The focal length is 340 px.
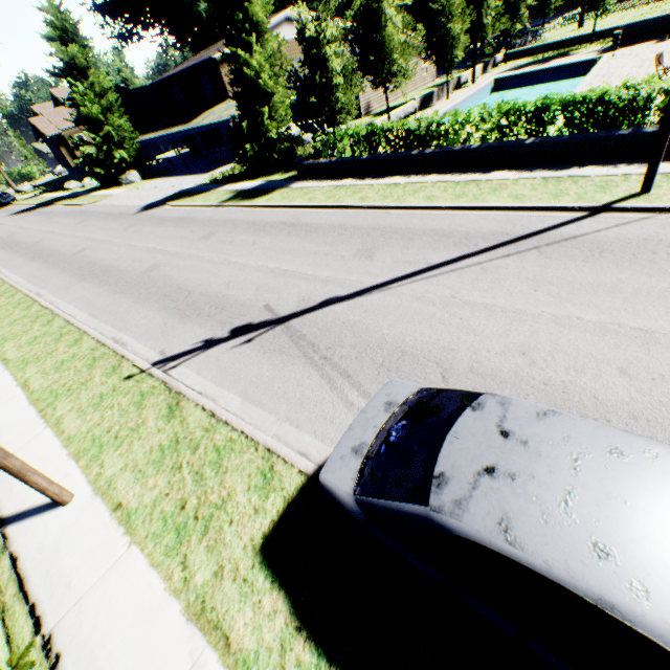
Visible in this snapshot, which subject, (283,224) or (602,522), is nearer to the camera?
(602,522)

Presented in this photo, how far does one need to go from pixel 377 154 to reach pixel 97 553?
15465mm

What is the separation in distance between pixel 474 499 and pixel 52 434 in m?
7.76

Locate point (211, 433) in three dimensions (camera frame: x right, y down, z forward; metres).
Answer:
(-2.05, 1.65, 5.58)

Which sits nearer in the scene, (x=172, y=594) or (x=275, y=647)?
(x=275, y=647)

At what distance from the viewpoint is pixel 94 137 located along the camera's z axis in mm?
33594

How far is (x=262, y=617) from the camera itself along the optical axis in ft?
11.5

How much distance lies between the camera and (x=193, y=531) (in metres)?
4.38

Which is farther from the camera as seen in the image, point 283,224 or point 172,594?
point 283,224

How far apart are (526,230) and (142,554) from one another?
988 centimetres

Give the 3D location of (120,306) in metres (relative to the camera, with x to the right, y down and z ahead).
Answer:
(-6.90, -0.93, 10.80)

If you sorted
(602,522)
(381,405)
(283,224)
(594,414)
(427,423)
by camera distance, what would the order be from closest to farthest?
(602,522)
(427,423)
(381,405)
(594,414)
(283,224)

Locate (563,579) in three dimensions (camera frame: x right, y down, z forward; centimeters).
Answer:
(136, 146, 200)

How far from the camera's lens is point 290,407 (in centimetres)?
576

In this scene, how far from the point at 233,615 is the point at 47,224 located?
3335 centimetres

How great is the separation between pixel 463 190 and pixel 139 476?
11639mm

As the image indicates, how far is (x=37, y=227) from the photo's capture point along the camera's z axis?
1039 inches

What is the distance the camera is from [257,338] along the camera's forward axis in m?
7.56

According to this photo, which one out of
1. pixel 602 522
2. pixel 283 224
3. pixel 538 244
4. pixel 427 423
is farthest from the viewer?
pixel 283 224

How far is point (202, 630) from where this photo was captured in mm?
3527

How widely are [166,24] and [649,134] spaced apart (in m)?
60.0

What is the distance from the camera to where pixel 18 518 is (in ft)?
17.1

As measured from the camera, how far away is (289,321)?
25.5ft
